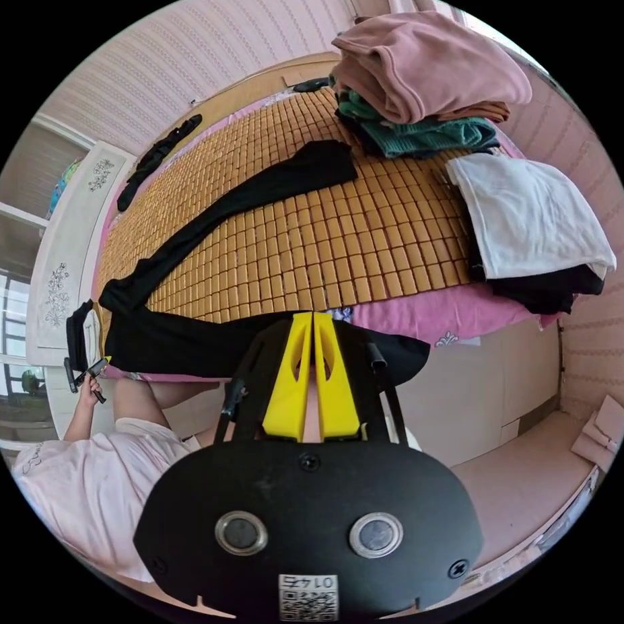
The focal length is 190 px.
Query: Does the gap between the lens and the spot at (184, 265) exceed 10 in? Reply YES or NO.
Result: YES
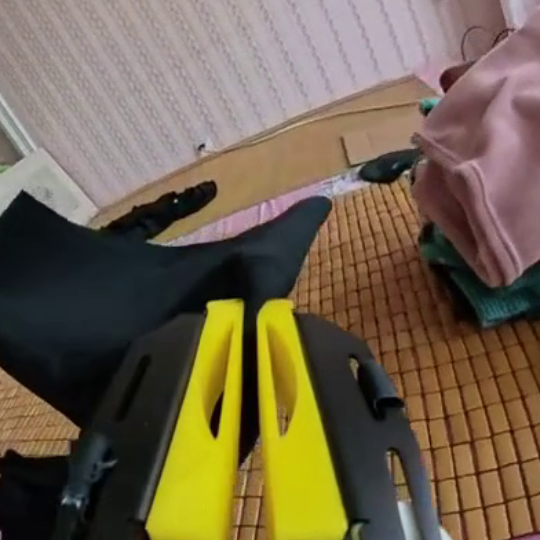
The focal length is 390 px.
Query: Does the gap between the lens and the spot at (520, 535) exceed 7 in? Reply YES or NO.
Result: YES
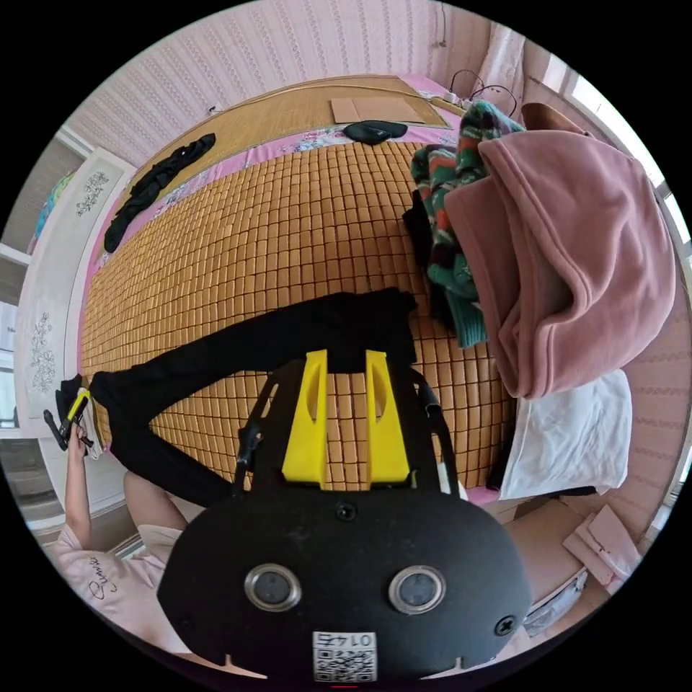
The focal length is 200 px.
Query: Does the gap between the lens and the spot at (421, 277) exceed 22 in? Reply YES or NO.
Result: NO
